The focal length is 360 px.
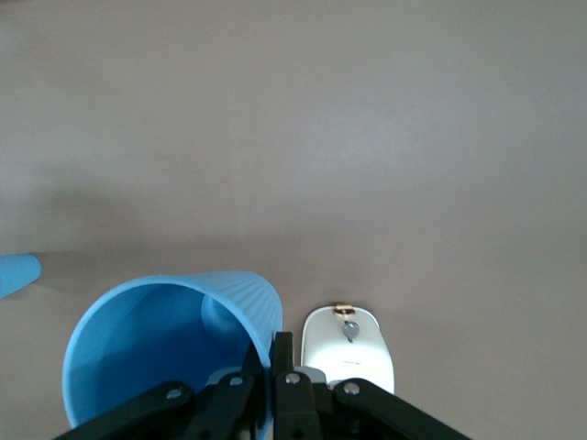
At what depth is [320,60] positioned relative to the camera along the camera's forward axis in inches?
23.62

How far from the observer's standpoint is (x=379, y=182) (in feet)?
2.04

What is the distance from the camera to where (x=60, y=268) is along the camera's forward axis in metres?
0.68

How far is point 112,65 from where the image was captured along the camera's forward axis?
62.1cm

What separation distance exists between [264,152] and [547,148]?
1.582ft

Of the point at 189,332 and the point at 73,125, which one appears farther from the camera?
the point at 73,125

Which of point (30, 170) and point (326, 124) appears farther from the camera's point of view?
point (30, 170)

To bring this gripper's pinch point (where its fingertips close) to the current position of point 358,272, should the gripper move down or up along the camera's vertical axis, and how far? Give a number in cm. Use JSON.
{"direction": "down", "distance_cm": 3.3}

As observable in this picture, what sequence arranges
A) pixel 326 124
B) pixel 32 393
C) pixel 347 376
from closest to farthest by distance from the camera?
pixel 347 376
pixel 326 124
pixel 32 393

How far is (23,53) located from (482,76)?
800 mm

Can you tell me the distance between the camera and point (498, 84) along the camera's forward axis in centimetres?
58.8

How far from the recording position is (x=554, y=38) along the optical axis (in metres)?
0.57

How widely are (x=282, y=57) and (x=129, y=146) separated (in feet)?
1.03

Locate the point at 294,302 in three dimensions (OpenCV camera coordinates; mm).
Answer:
(-2, 151, 657)

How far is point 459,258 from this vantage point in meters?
0.63

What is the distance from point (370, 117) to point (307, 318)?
0.37 m

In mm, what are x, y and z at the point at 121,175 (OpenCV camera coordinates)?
(-319, -84, 646)

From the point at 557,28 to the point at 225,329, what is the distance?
27.34 inches

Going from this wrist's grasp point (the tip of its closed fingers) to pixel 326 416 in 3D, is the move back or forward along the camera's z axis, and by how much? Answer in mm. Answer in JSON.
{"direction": "back", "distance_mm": 57}

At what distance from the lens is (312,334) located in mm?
573

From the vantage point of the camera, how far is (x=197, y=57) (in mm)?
611

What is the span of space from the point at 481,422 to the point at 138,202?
0.76 m

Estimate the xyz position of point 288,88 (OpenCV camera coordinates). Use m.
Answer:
(-0.013, -0.229, 0.609)

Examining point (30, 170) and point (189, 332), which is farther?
point (30, 170)

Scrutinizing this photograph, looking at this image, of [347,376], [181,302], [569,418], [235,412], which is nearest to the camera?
[235,412]

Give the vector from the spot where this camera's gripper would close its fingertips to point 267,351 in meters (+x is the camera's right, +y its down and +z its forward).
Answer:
(0.000, -0.009, -0.026)

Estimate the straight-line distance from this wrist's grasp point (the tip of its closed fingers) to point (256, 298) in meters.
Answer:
0.03
